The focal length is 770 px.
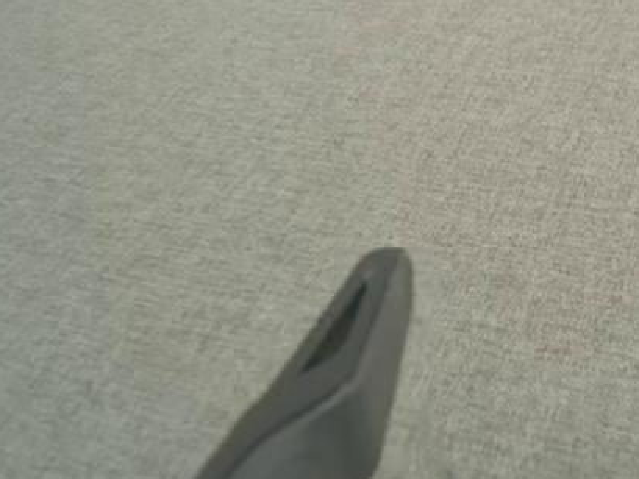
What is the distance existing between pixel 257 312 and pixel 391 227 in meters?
0.035

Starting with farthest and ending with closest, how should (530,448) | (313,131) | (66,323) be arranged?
(313,131) → (66,323) → (530,448)

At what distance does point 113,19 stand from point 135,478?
182 millimetres

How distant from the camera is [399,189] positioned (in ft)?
0.617

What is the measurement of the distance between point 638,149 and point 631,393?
2.76 inches

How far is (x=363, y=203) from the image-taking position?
0.188 m

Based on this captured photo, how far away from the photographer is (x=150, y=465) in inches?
6.07

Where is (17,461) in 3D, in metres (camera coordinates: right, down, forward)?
(-0.054, 0.041, 0.164)

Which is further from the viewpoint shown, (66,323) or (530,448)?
(66,323)

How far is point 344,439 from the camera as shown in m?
0.085

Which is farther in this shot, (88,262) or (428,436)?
(88,262)

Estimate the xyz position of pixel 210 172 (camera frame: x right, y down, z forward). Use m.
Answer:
(-0.026, -0.017, 0.210)

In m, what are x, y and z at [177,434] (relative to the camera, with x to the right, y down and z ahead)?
(-0.025, 0.036, 0.157)

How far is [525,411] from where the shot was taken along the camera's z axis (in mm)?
138

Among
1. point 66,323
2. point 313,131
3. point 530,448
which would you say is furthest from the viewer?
point 313,131

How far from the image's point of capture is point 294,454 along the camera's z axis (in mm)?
79

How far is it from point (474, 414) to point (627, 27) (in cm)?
13.9

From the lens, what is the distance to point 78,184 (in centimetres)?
22.0

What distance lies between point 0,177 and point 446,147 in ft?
0.390

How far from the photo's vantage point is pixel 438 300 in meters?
0.161

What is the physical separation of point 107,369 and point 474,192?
0.086m

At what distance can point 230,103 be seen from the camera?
231 mm
